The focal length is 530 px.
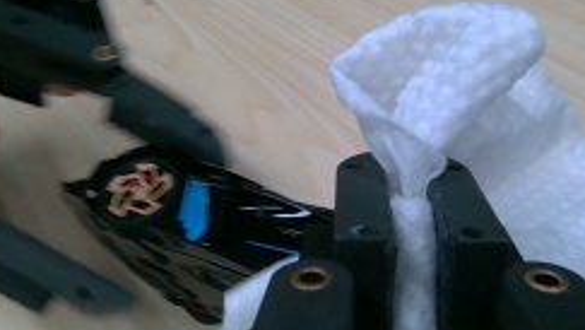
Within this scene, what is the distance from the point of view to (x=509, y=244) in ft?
0.233

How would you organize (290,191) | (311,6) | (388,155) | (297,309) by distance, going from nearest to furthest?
(297,309), (388,155), (290,191), (311,6)

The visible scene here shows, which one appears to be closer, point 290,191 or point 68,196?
point 68,196

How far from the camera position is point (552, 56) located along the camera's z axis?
0.237 meters

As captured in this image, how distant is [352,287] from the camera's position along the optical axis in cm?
6.7

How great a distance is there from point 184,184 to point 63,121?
0.157 meters

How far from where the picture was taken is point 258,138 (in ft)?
0.777

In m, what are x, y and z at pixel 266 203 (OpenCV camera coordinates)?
(-0.006, 0.009, 0.119)

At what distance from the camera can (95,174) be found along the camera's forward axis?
0.144 metres

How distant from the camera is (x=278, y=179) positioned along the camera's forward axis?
0.219 meters

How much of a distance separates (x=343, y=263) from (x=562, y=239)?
62 mm

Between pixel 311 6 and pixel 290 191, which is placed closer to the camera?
pixel 290 191

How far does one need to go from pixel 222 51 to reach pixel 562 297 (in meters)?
0.247

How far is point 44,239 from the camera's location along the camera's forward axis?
22.1cm

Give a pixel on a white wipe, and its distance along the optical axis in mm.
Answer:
(463, 85), 97 mm

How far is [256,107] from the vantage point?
0.251 meters

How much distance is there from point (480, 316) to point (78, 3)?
143mm

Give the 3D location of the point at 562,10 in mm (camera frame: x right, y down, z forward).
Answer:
(141, -81, 258)
